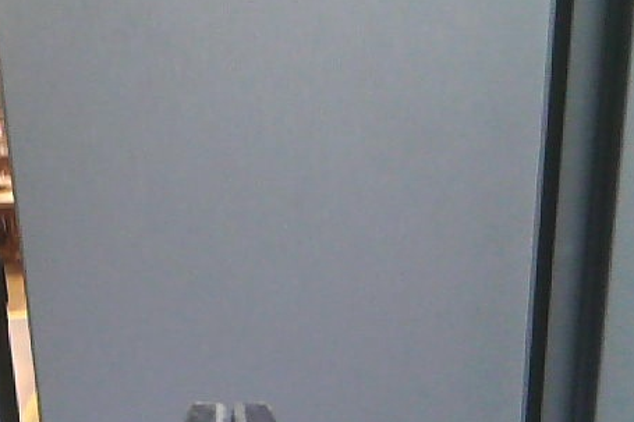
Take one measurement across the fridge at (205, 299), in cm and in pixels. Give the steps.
Real size ≈ 37.8 cm
Edges: (29, 299), (528, 299)
Apparent size = 528 − 29 = 499 px
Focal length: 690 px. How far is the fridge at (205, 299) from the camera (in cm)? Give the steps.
Depth = focal length × real size / apparent size = 690 × 37.8 / 499 = 52.3 cm
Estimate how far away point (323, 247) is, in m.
0.53
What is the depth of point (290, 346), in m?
0.54
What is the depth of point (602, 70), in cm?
44.9
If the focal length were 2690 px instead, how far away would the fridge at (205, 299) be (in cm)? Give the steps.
Depth = focal length × real size / apparent size = 2690 × 37.8 / 499 = 203.8 cm
